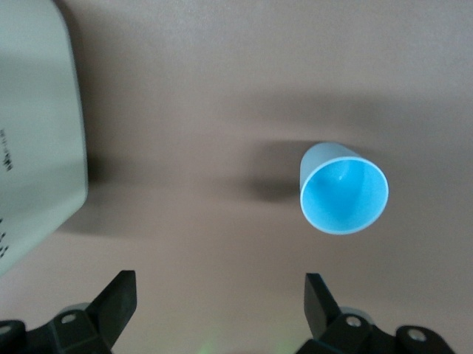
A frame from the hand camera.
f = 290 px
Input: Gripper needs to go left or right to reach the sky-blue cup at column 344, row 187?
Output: right
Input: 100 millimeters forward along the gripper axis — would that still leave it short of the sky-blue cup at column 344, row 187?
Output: yes
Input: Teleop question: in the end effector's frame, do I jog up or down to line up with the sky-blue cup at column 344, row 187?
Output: up
